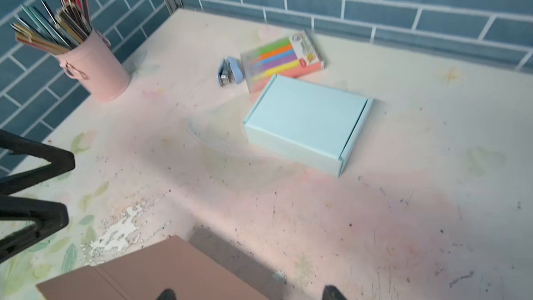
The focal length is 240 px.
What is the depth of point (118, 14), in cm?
62.3
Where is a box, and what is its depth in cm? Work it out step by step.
Location: (304, 119)
Opposite edges: (257, 101), (356, 139)
Size in the image = sqrt((356 - 257)^2 + (139 - 101)^2) = 106 px
Real size: about 15.2 cm
Distance = focal length * real size / size in the image = 240 * 15.2 / 106 = 34.4 cm
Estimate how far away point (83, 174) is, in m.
0.451
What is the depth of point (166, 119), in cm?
47.0
